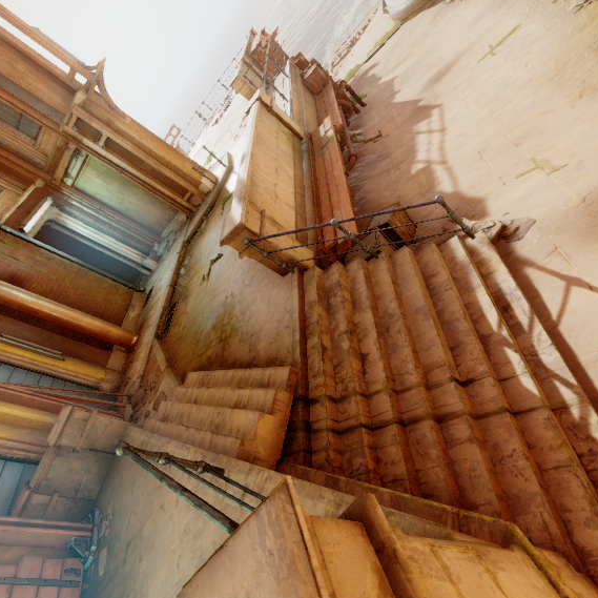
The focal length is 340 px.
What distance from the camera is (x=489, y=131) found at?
648 cm

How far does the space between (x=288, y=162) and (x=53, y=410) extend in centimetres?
683

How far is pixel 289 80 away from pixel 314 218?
7.23 m

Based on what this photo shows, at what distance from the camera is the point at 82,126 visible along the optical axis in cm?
983

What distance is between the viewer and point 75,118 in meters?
9.47

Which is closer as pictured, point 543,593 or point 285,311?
point 543,593

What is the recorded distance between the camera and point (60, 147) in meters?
10.3

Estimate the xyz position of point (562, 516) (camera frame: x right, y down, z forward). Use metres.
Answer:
(2.14, 1.76, 2.86)

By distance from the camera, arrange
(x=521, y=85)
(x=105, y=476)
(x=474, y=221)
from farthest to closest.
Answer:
1. (x=521, y=85)
2. (x=105, y=476)
3. (x=474, y=221)

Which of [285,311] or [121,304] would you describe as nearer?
[285,311]

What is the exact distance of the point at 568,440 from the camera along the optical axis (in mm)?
3140

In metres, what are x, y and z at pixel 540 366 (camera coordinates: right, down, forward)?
(2.49, 0.68, 3.56)

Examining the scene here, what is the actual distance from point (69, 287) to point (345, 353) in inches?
372

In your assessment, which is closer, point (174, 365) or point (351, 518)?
point (351, 518)

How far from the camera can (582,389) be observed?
3.34 m

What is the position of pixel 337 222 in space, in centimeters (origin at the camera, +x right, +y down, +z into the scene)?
(52, -104, 450)

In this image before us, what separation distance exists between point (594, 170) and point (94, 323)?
1093cm

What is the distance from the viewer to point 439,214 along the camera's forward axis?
5.91m

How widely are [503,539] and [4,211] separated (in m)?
13.5

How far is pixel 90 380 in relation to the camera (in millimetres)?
8809

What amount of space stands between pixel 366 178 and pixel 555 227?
16.7 feet

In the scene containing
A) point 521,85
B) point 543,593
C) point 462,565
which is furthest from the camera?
point 521,85

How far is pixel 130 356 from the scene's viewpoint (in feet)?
31.5
